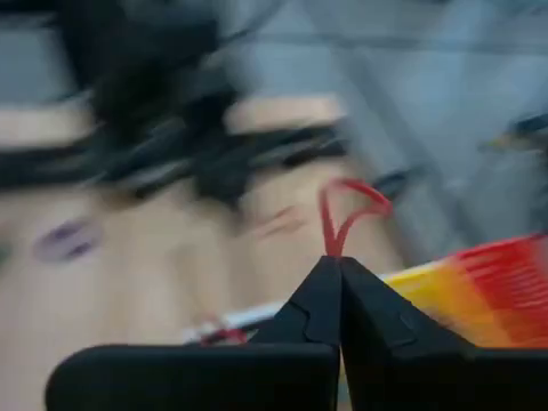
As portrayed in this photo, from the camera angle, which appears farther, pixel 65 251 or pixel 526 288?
pixel 65 251

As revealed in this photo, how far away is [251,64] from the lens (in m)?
2.40

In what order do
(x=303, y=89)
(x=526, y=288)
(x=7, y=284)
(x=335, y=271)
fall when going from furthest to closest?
(x=303, y=89)
(x=7, y=284)
(x=526, y=288)
(x=335, y=271)

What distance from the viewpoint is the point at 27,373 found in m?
0.39

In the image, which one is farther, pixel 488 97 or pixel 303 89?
pixel 488 97

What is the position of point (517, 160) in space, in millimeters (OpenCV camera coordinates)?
(1526, -283, 2175)

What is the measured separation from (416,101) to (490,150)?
22.91 inches

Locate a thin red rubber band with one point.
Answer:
[347,214]

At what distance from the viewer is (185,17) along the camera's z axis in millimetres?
350

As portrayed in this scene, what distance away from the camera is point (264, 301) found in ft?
1.55

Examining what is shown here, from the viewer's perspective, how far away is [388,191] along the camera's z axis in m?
0.61

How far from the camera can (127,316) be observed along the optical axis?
44.1 cm

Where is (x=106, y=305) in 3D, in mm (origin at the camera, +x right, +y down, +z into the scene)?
(-193, 117, 447)

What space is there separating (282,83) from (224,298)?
80.63 inches

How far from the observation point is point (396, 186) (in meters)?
0.62

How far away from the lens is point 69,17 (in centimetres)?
79.8

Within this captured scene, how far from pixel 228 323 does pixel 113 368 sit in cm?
43.3

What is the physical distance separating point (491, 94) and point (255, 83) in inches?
70.59
